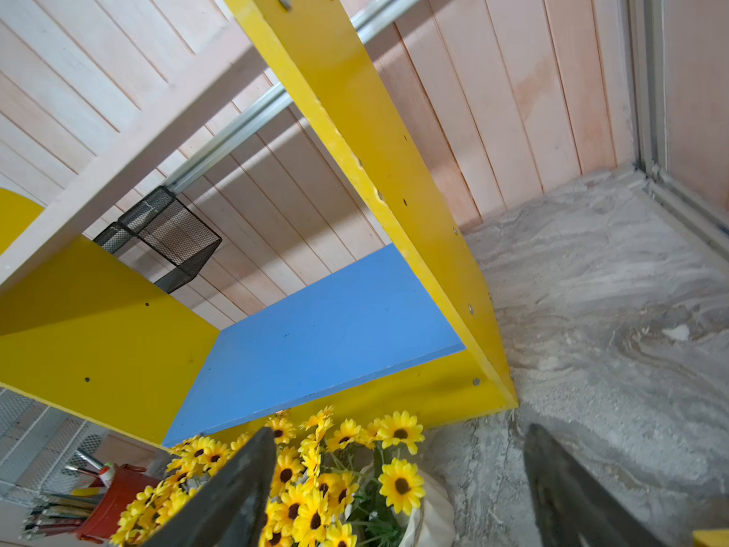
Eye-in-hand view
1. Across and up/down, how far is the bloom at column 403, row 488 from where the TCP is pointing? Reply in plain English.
Needs 0.001 m left and 0.180 m down to point at the bloom at column 403, row 488.
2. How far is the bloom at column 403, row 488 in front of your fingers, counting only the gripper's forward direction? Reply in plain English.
The bloom at column 403, row 488: 0.091 m.
